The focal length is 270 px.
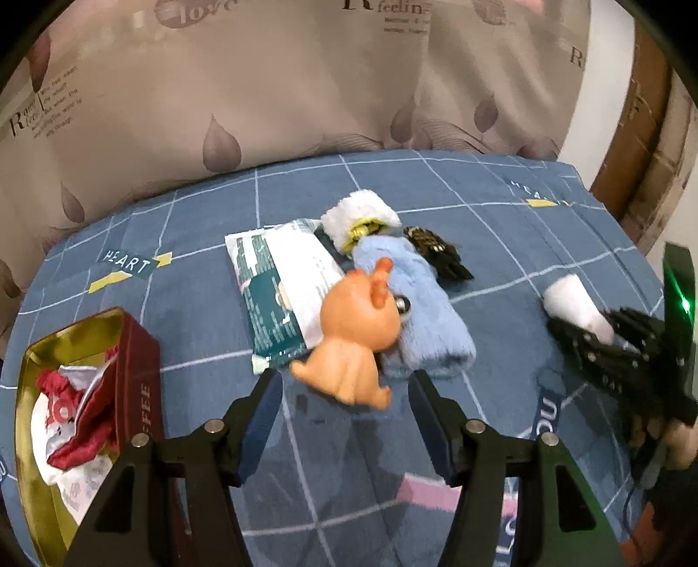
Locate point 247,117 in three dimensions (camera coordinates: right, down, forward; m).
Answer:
(-0.125, -0.236, 0.272)

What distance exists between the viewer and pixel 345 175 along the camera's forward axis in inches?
12.91

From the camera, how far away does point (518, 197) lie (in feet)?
1.077

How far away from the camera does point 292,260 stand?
0.636 ft

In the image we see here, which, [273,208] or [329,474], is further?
[273,208]

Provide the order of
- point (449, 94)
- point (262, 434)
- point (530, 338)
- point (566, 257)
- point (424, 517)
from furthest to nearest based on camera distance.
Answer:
point (449, 94) → point (566, 257) → point (530, 338) → point (424, 517) → point (262, 434)

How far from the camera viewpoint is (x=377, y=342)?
135 mm

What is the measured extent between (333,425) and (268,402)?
0.244ft

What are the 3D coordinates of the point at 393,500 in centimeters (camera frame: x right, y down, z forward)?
(2.9, 11.8, 12.4)

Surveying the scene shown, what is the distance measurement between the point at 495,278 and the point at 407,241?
0.104 meters

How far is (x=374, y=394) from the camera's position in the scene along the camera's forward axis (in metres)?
0.135

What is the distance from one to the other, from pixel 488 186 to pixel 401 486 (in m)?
0.397

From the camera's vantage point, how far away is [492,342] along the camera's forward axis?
190 millimetres

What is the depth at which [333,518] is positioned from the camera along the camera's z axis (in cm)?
11.7

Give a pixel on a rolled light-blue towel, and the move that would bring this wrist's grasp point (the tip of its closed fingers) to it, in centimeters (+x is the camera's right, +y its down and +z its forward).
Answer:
(419, 305), offset (4.8, -3.1, 3.4)

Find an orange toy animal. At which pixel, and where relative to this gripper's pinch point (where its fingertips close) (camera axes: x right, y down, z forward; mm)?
(353, 332), offset (5, -19, 2)

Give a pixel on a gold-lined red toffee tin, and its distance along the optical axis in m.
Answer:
(131, 349), 0.140 m

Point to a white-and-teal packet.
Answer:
[283, 283]

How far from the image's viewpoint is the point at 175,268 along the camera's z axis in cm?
23.3

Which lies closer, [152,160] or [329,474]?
[329,474]

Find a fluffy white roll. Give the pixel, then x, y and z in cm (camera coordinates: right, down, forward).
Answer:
(358, 213), at (1.1, -6.9, 20.7)

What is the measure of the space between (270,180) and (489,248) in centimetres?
28.2
